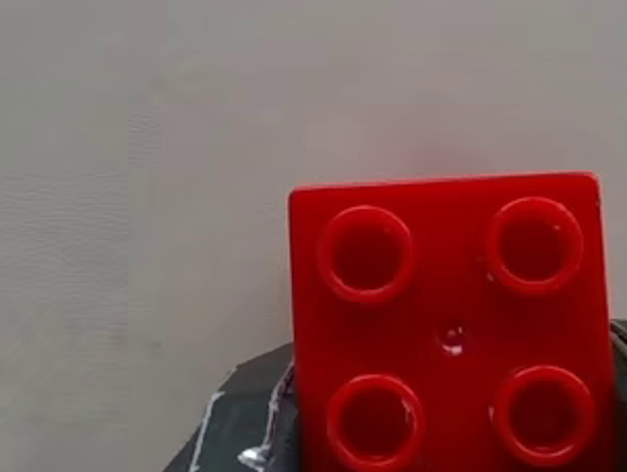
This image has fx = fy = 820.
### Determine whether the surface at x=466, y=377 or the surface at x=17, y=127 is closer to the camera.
The surface at x=466, y=377.

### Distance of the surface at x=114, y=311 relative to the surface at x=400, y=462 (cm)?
5.5 cm.

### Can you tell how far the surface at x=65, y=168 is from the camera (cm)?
12.1 cm.

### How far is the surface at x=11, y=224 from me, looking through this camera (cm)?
12.0 cm.

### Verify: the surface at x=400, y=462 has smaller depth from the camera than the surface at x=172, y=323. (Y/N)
Y.

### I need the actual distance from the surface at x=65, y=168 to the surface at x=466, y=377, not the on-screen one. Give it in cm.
7.0 cm.

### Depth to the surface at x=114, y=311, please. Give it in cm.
11.7 cm.

